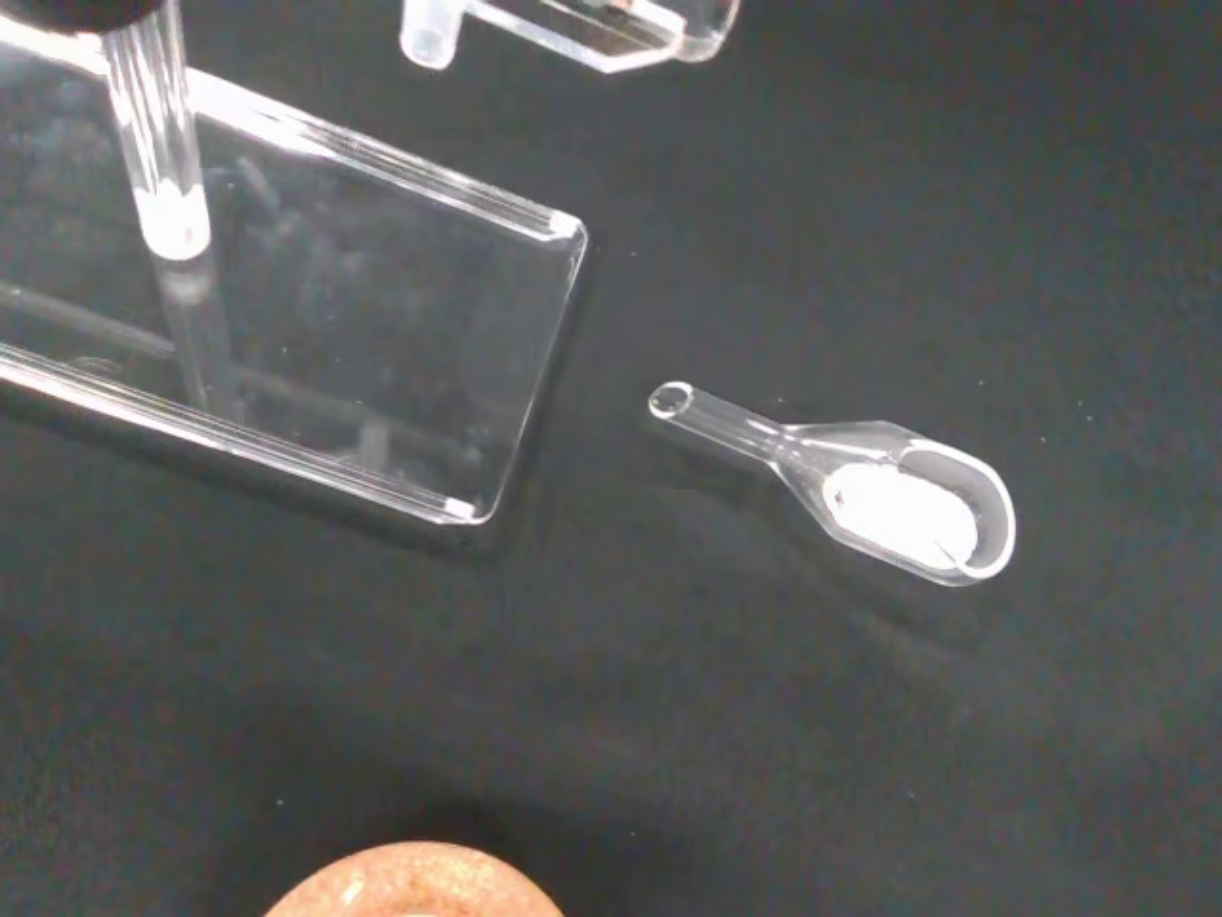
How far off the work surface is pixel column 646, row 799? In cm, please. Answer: 0.0 cm
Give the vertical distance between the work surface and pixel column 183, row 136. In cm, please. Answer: 5.0 cm
